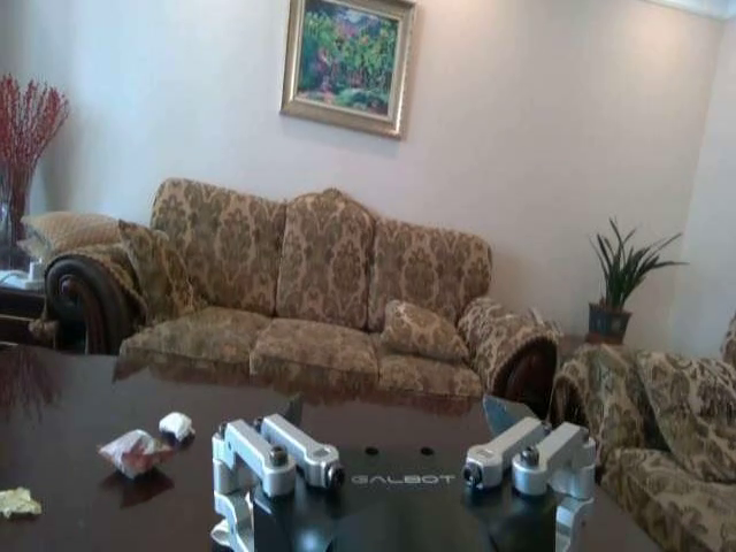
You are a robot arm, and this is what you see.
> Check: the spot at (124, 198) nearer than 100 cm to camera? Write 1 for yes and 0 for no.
0
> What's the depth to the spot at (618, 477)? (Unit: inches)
53.9 in
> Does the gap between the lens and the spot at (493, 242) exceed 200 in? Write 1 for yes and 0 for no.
0
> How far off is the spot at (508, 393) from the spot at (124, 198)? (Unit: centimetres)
249.1 cm
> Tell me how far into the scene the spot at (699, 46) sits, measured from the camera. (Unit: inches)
107.2 in
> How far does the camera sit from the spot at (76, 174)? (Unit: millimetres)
2364 mm
